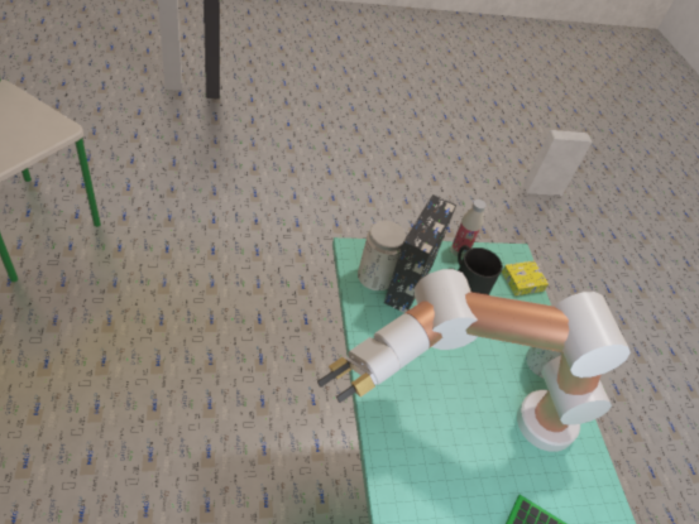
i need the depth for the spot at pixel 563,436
roughly 1.18 metres
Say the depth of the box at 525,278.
roughly 1.47 metres
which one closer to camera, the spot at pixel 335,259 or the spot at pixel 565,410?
the spot at pixel 565,410
